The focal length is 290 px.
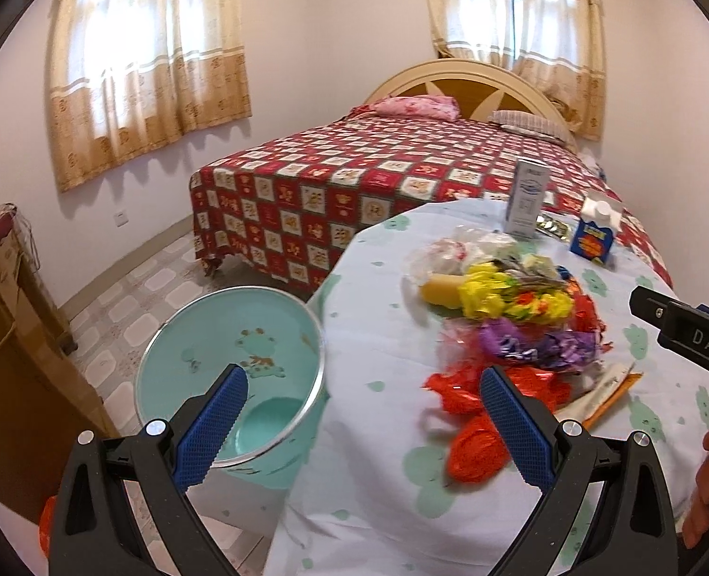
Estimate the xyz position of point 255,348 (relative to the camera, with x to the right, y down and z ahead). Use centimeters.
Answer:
(-14.2, 8.6, 39.5)

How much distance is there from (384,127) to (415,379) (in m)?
1.582

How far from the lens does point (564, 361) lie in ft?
0.550

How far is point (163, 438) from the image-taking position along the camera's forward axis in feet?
0.191

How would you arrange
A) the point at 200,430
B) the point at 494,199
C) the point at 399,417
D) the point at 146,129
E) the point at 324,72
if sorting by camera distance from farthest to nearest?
1. the point at 324,72
2. the point at 146,129
3. the point at 494,199
4. the point at 399,417
5. the point at 200,430

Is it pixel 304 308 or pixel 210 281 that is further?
pixel 210 281

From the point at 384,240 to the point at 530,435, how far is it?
349 millimetres

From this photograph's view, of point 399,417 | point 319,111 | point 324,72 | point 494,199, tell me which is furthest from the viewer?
point 319,111

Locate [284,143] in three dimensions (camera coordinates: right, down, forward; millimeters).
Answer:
(-320, -654, 1179)

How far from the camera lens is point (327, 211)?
2.547 ft

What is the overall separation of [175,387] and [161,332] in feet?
0.235

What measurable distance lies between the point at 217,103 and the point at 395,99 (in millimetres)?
1322

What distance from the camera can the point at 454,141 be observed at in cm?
111.9

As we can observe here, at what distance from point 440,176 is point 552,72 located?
2079 mm

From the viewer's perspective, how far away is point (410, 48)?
1.856 meters

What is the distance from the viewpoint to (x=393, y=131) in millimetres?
1359

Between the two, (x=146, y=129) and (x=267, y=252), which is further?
(x=146, y=129)

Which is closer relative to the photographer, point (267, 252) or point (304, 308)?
point (304, 308)

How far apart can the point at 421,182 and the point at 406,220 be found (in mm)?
256

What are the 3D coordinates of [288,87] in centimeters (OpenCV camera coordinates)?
(-61.7, -182.9, 215.2)

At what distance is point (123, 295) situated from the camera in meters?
1.301

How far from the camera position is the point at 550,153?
113.5 centimetres

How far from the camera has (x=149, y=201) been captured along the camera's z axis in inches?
59.12
